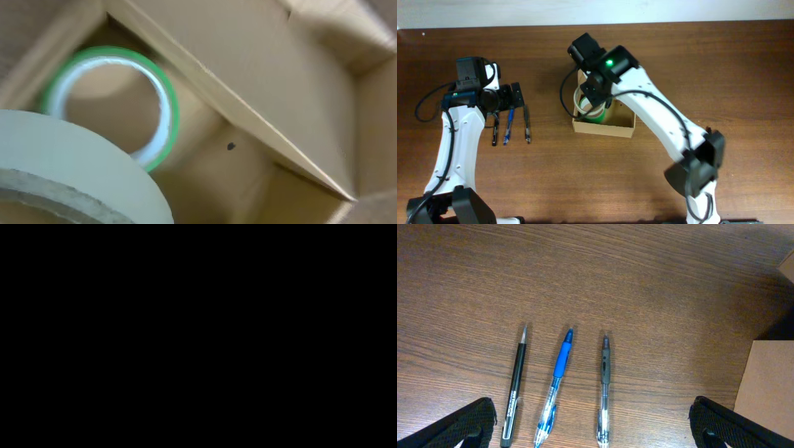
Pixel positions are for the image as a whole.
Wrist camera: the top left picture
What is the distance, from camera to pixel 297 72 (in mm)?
238

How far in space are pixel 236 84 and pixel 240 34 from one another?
45 mm

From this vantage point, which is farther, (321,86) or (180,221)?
(180,221)

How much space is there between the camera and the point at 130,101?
10.51 inches

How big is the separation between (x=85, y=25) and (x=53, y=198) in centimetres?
21.7

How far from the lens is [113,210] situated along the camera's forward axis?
0.214 feet

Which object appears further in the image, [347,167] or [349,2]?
[349,2]

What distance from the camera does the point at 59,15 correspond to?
248 mm

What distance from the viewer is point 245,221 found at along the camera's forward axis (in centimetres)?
27.8

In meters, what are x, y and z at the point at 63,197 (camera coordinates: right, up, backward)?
(-0.027, -0.017, -0.063)

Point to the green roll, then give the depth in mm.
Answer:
(113, 99), 264 mm

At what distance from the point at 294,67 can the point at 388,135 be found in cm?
7.5

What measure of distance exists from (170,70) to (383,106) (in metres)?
0.159

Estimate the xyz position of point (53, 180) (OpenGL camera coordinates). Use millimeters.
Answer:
(-28, -13, -61)

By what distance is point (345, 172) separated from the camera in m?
0.209

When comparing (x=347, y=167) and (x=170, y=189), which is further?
(x=170, y=189)

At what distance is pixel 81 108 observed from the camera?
0.258m

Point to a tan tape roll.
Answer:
[29,167]

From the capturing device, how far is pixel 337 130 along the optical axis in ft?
0.753
